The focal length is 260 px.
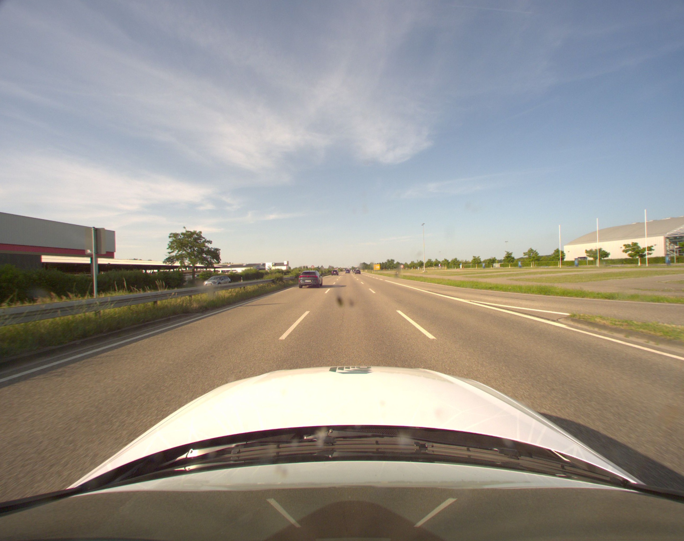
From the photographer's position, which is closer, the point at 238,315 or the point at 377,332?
the point at 377,332

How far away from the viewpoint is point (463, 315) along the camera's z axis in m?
8.33

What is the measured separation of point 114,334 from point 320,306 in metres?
6.71

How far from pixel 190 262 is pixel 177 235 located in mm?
6457

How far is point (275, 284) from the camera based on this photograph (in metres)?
22.1

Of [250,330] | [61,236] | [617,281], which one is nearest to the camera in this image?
[250,330]

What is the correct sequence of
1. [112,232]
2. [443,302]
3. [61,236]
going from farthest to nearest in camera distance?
[112,232], [61,236], [443,302]

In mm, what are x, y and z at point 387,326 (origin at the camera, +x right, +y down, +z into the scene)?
(1107, 1538, 6953)

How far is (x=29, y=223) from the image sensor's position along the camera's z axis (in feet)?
101

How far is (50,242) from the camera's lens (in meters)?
32.8

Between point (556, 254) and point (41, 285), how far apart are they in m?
108

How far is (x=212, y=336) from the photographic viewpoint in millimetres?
6060

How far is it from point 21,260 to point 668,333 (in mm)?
51053

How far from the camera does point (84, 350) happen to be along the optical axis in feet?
16.6

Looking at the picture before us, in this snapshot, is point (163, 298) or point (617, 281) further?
point (617, 281)

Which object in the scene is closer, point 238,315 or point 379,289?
point 238,315

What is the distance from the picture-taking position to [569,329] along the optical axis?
6244 mm

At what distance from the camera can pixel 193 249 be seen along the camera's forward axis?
47665mm

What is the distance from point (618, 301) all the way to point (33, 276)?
4211 cm

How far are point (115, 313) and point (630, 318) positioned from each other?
13.9 meters

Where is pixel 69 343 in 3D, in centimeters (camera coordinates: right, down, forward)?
(-556, 146, 512)

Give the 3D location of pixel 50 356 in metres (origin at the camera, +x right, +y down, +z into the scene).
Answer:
(-5.46, 1.60, 4.72)

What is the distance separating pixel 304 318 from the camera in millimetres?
8228
